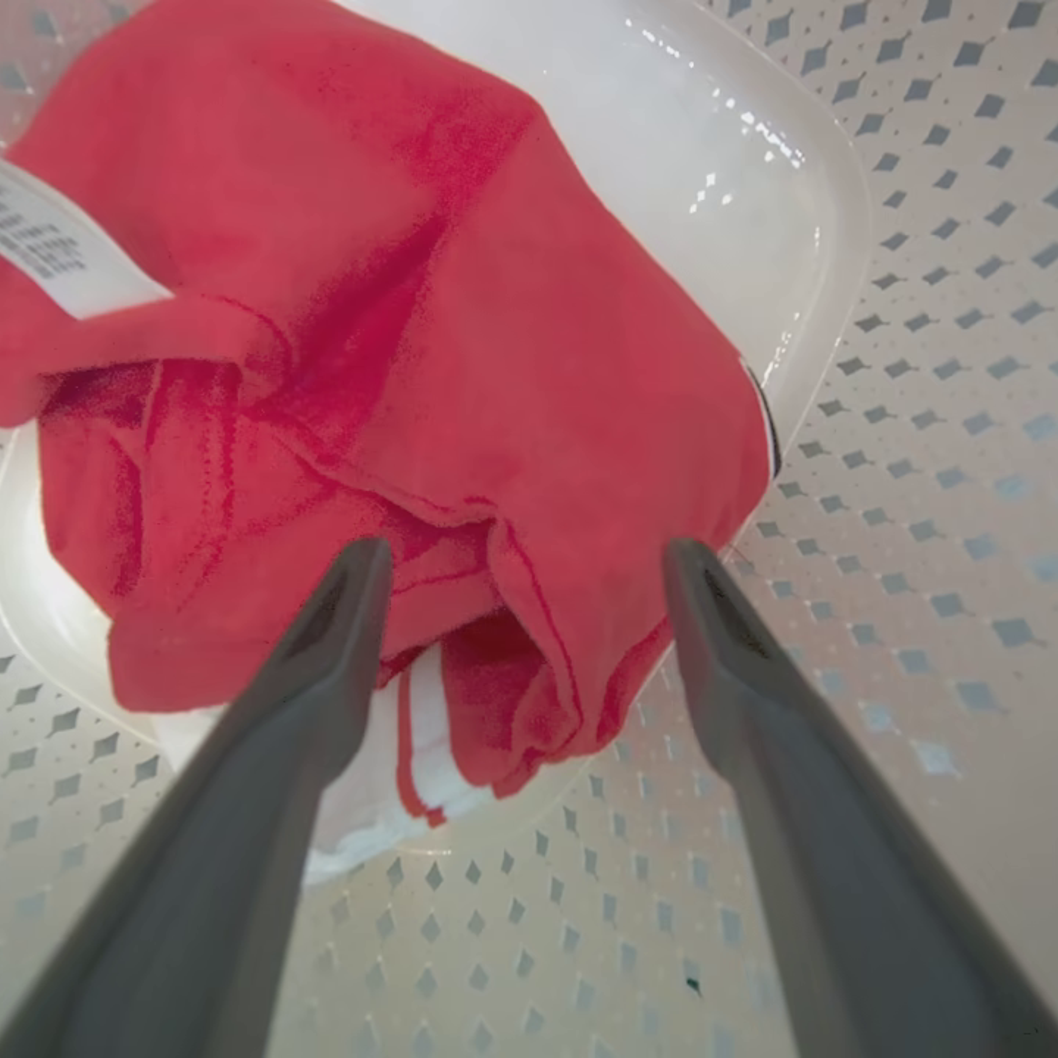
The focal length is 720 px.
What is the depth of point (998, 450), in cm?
13.4
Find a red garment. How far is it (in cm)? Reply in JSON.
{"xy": [425, 372], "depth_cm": 14.0}
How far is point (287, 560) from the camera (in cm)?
13.8
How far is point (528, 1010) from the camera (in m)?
0.15
